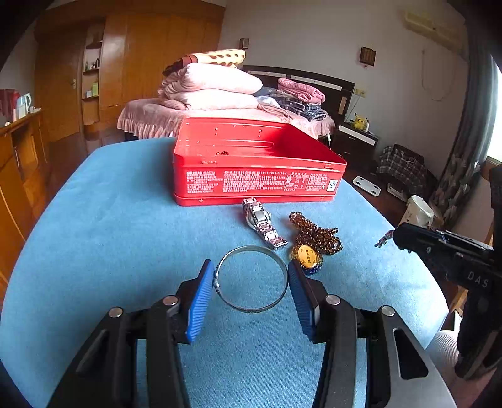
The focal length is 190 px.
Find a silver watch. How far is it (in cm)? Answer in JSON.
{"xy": [264, 223], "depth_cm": 21.5}
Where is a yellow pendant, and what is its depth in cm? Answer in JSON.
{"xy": [307, 255], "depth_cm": 18.7}
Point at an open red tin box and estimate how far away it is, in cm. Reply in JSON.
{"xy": [257, 175], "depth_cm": 23.1}
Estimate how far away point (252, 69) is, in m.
2.537
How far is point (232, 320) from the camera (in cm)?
13.2
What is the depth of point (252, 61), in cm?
249.4
